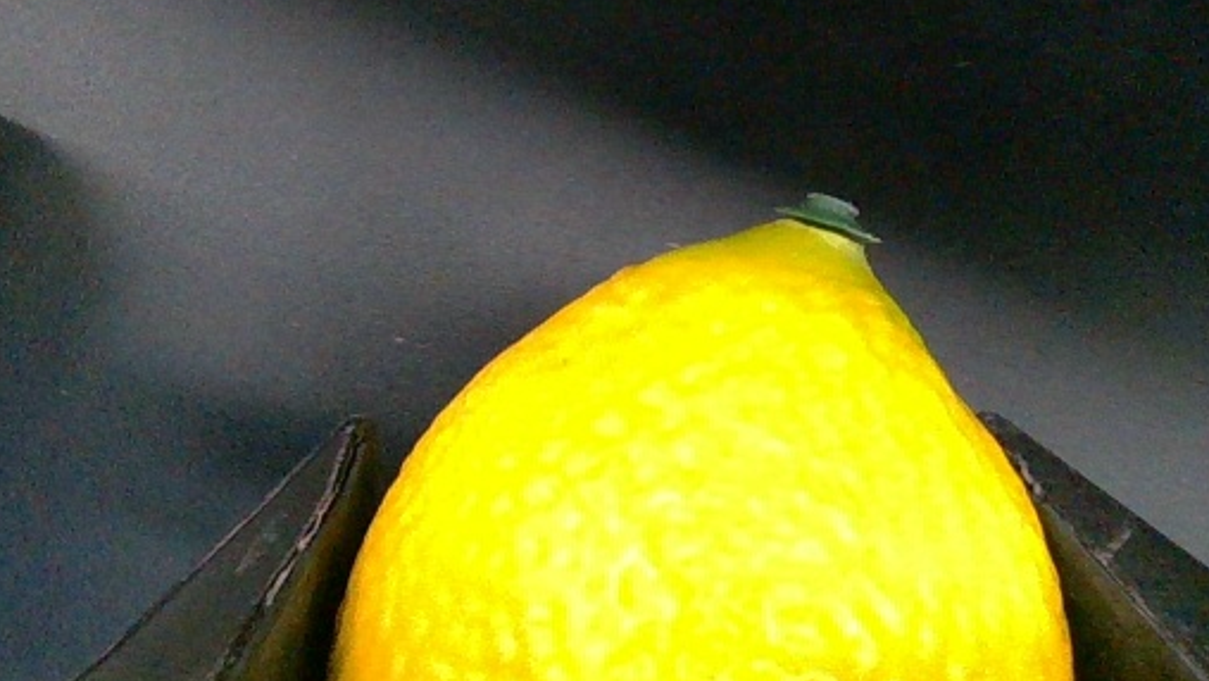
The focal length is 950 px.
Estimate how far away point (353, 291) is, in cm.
17.6
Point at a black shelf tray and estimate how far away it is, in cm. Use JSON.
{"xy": [422, 15], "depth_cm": 18.5}
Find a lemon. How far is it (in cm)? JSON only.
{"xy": [705, 563], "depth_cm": 6.5}
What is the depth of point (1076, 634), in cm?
7.5
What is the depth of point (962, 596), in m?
0.07
